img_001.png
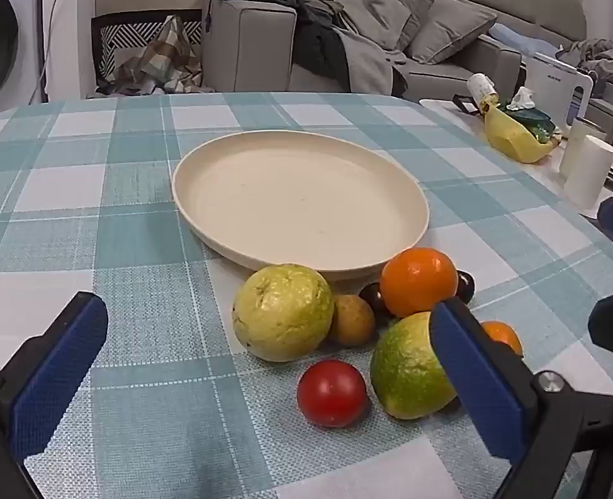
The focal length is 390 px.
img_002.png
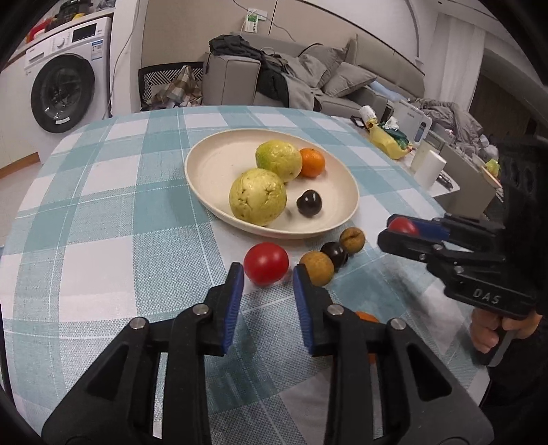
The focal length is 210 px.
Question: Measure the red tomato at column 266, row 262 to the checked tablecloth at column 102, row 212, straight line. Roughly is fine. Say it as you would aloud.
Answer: seventeen centimetres

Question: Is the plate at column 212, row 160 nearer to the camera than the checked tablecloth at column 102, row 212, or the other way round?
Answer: the checked tablecloth

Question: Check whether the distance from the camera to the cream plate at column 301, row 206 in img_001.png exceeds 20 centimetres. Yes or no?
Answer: yes

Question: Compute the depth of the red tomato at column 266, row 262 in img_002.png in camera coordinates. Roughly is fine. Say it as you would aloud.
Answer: fourteen centimetres

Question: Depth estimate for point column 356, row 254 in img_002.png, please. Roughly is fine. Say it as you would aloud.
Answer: nineteen centimetres

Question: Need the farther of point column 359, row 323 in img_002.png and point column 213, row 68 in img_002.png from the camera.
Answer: point column 213, row 68 in img_002.png

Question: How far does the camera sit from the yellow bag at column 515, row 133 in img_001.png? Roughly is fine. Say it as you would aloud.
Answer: sixty-eight centimetres

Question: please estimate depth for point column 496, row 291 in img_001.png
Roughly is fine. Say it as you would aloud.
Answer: twenty-six centimetres

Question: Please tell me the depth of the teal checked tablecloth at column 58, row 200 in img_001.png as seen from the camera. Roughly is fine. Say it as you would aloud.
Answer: twenty-six centimetres

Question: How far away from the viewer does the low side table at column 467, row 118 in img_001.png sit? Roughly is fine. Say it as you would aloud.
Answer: ninety centimetres

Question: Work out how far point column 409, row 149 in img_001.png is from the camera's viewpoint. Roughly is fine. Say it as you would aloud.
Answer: forty-four centimetres

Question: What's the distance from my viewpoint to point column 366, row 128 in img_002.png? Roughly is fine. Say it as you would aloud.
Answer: eighty-five centimetres

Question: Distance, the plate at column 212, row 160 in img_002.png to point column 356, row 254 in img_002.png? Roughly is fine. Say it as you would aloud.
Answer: nineteen centimetres

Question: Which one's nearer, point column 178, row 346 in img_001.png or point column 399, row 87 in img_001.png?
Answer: point column 178, row 346 in img_001.png

